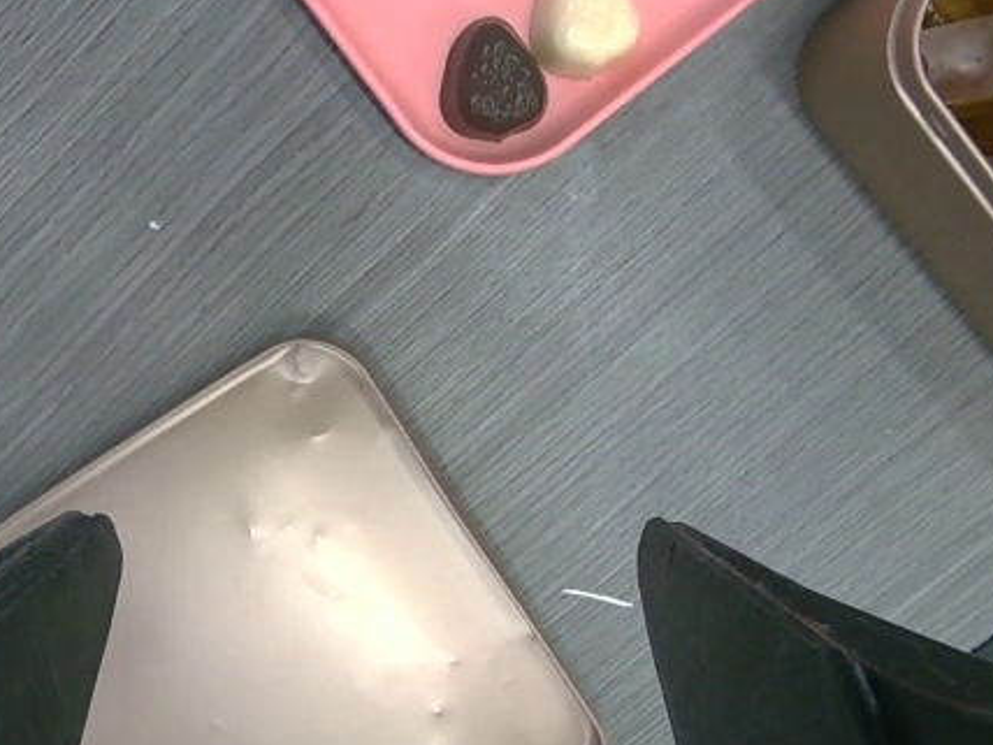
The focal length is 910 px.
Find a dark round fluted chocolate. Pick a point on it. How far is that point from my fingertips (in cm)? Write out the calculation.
Where the fingertips would meet: pixel (376, 534), depth ~ 14.9 cm
Dark round fluted chocolate: pixel (495, 91), depth ~ 25.3 cm
Ahead = object depth - fingertip depth = 25.3 - 14.9 = 10.4 cm
Right of the fingertips ~ 3.1 cm
Down from the fingertips ~ -11.0 cm
Straight-line distance = sqrt(ahead**2 + right**2 + down**2) = sqrt(10.4**2 + 3.1**2 + (-11.0)**2) = 15.5 cm
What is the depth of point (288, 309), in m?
0.28
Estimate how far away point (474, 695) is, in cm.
31.3
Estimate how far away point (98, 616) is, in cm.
14.0
